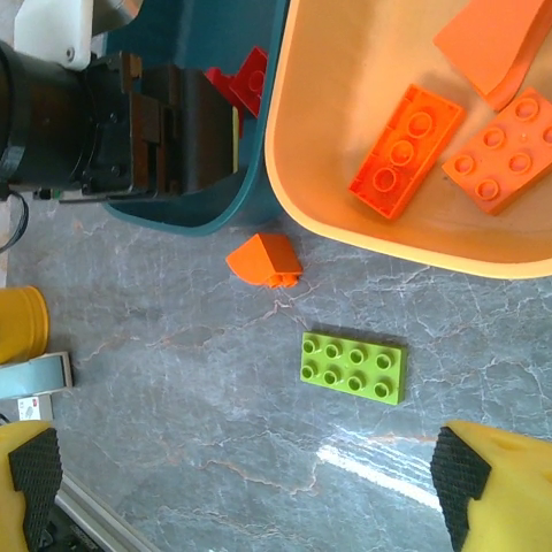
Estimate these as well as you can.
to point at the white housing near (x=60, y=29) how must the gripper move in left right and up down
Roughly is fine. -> 0.08 m left, 0.08 m up
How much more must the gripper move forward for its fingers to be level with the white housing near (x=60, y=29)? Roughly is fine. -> Approx. 0.16 m
